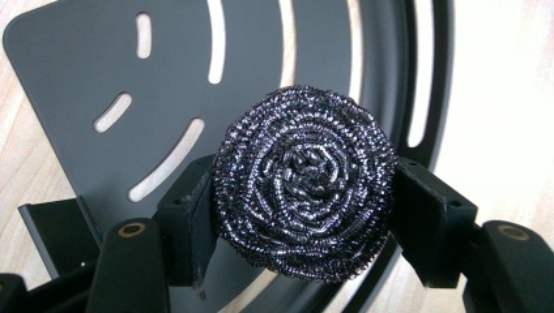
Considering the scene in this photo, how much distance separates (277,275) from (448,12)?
0.616 ft

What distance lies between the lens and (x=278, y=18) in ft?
0.535

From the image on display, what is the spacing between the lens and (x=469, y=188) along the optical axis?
17.1 cm

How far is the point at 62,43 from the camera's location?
151 millimetres

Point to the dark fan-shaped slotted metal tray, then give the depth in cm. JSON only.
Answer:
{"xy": [80, 72], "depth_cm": 15.1}

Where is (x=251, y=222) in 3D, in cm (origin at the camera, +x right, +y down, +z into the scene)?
(-0.7, 1.9, 8.1)

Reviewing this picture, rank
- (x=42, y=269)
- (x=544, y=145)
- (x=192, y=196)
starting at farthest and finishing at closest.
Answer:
(x=544, y=145), (x=42, y=269), (x=192, y=196)

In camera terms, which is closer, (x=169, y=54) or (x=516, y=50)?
(x=169, y=54)

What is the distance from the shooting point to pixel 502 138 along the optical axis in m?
0.174

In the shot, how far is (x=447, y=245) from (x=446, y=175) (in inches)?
4.57

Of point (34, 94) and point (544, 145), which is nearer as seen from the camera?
point (34, 94)

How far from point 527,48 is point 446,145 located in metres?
0.085

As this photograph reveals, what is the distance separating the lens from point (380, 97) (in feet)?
0.545

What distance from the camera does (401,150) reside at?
0.518 feet

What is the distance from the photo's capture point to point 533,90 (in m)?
0.178

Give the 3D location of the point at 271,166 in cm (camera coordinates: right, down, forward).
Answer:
(-0.2, 0.3, 8.0)

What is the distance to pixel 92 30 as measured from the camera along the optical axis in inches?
6.01

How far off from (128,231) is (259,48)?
0.413ft
